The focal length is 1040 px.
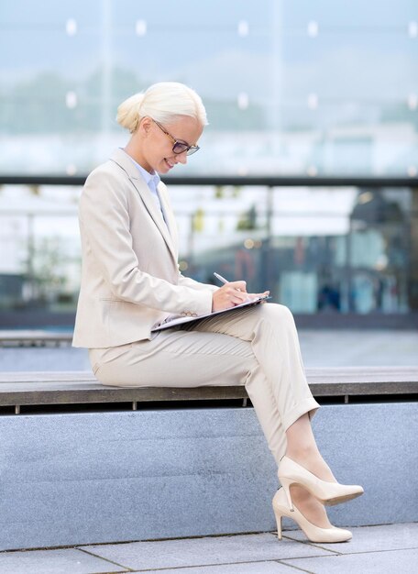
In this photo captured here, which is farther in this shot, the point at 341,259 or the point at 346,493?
the point at 341,259

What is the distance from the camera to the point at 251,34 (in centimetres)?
2098

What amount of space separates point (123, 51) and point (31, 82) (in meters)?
1.94

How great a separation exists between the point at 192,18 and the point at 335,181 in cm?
436

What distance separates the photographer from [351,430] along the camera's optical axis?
14.2ft

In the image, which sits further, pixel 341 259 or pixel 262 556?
pixel 341 259

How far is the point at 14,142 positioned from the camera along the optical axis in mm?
21031

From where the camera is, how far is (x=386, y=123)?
21.5m

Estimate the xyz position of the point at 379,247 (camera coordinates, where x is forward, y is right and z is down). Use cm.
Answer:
(2247, 368, -86)

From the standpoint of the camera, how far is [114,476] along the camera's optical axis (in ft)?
13.0

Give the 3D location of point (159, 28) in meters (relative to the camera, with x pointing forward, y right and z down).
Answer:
(20.73, -0.99, -5.13)

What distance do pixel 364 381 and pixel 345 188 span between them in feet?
58.6

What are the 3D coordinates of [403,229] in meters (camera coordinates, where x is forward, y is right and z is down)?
(22.56, 4.22, -1.24)

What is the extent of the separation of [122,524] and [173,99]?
1.66 m

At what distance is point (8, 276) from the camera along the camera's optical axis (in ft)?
71.7

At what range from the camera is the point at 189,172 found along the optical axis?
2127 cm

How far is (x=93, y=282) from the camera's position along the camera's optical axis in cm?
411

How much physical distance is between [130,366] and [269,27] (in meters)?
17.9

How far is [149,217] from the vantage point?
4.18 metres

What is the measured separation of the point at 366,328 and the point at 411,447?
1784 cm

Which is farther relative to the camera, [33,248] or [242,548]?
[33,248]
